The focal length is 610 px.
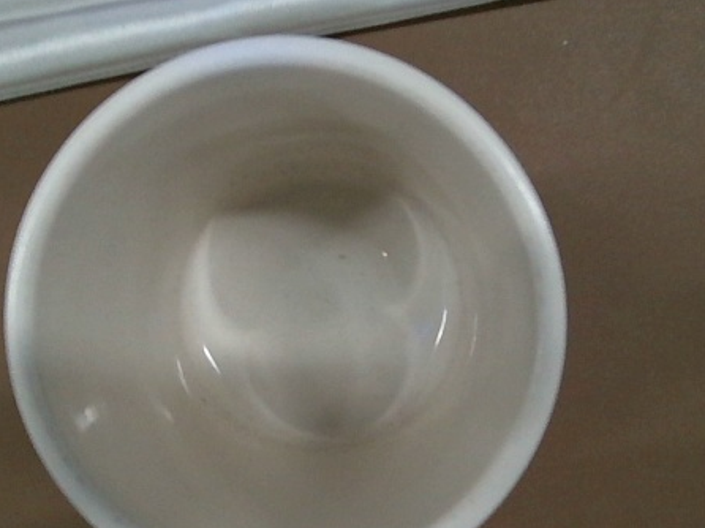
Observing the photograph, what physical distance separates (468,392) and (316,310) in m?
0.054

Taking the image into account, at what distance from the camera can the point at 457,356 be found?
0.169 metres

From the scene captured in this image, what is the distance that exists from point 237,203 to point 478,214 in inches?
2.97

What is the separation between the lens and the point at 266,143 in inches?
5.75

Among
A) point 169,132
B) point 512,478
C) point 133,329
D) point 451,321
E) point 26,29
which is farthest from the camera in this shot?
point 26,29

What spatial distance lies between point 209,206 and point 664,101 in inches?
5.99

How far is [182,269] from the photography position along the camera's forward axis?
17.3 centimetres

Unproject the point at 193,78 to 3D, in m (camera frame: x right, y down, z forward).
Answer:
(-0.029, -0.033, 0.110)

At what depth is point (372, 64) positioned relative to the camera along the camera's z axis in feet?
0.360

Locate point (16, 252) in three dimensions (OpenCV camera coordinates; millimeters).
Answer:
(-61, -2, 108)

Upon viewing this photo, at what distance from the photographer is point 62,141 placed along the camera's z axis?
20.9cm

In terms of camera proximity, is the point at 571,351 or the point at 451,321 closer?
the point at 451,321

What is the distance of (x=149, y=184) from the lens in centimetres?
13.3

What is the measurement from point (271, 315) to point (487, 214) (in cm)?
8.2

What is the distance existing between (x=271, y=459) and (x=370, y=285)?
0.183 feet

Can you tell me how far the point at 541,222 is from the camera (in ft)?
0.344

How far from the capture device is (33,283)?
109 millimetres

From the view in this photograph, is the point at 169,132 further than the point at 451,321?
No

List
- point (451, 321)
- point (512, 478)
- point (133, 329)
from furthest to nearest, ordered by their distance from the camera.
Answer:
point (451, 321), point (133, 329), point (512, 478)

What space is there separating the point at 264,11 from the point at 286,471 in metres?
0.142

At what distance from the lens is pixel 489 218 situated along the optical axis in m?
0.119

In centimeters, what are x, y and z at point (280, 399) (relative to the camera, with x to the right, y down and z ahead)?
(-2.1, 4.0, 17.8)
